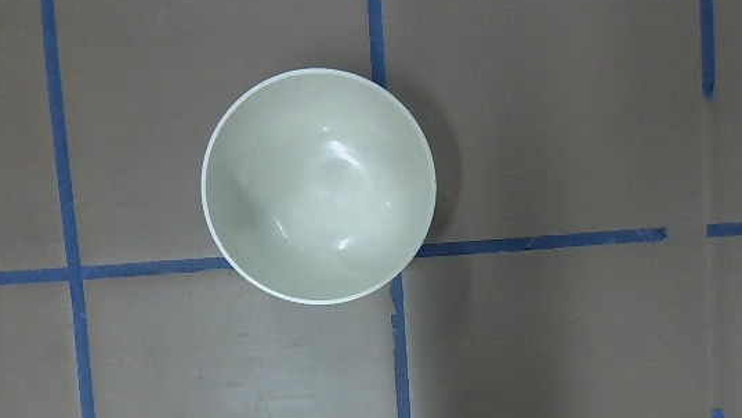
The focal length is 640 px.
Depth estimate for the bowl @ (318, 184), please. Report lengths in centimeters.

47.4 cm

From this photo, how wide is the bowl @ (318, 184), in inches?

5.9 in

